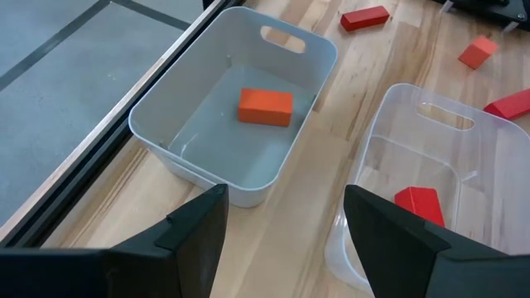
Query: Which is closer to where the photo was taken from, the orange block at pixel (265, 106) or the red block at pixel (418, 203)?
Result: The red block
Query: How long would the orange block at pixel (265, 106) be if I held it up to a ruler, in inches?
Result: 2.4 inches
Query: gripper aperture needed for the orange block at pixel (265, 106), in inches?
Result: 1.5 inches
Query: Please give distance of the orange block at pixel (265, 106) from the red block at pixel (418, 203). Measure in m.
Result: 0.188 metres
